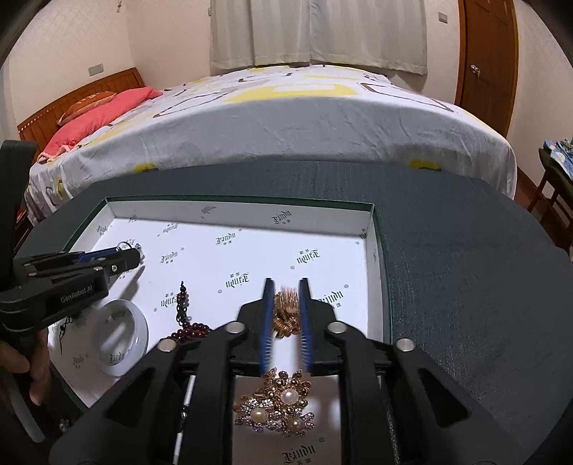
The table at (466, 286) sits 14.2 cm from the camera.
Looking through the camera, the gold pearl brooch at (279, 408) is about 8.7 cm away.
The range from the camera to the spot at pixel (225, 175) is 32.3 cm.
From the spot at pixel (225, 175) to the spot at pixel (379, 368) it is 31.9 cm.
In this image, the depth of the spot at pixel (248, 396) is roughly 10.2 cm.
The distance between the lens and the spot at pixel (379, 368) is 6.3 cm.
